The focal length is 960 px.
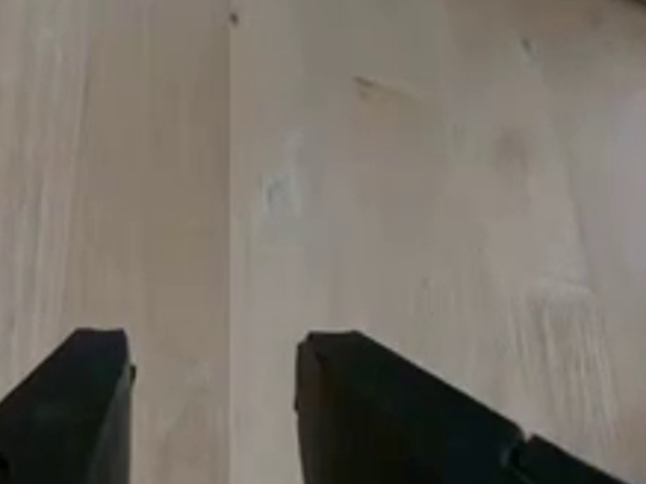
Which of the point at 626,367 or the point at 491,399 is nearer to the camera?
the point at 491,399

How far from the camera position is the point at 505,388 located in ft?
1.017

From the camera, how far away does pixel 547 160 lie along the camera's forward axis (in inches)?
14.75

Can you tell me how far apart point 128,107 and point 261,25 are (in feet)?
0.225

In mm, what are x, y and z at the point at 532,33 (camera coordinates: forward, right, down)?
(407, 82, -85)

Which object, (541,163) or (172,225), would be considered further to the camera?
(541,163)

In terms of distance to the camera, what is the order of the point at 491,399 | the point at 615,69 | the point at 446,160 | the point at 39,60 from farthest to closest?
the point at 615,69
the point at 446,160
the point at 491,399
the point at 39,60

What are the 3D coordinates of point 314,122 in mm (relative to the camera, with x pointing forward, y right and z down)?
(313, -4, -39)

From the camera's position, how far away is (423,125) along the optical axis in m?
0.343

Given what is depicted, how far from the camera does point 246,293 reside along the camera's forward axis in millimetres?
267

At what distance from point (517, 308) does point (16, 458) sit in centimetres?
27.3

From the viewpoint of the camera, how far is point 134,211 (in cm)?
25.7

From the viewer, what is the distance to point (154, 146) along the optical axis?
271mm

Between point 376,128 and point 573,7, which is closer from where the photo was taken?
point 376,128

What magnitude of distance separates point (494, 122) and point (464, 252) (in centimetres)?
6.4

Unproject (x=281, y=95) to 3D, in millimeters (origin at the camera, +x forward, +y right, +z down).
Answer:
(309, -14, -47)

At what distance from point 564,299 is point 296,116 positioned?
11.1cm

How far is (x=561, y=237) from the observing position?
35.8 cm

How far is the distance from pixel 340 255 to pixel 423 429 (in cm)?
21.4

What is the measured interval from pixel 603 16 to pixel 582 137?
0.271 feet

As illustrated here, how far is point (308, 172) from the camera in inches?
11.85

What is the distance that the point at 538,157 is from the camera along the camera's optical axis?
372 mm

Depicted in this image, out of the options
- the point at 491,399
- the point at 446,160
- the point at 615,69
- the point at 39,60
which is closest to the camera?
the point at 39,60
